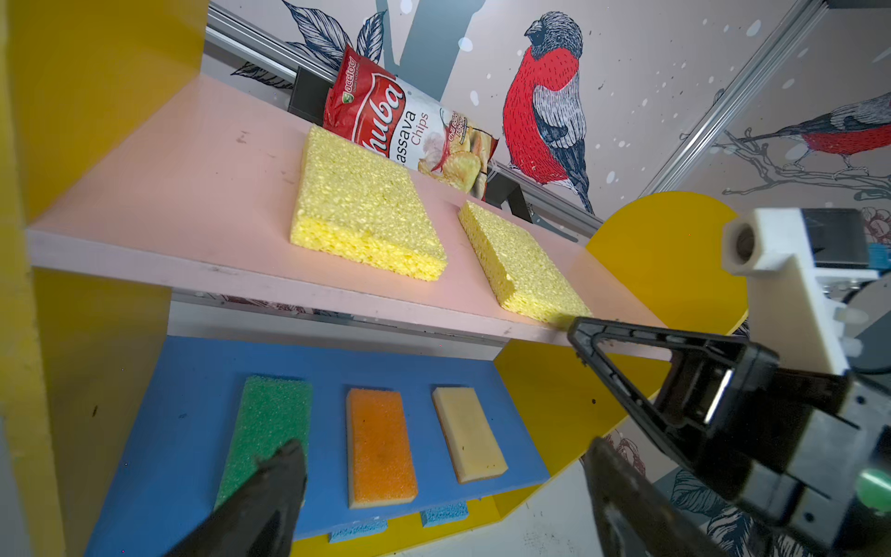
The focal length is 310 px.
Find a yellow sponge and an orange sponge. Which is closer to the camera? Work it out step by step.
Yellow sponge: at (360, 215), depth ≈ 15.3 cm
Orange sponge: at (378, 451), depth ≈ 34.5 cm
Compare the depths: 15.3 < 34.5
Closer to the camera: yellow sponge
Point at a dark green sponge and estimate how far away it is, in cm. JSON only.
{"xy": [276, 401], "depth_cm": 33.1}
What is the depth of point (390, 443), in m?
0.358
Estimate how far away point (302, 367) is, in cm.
39.6
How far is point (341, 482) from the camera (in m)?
0.323
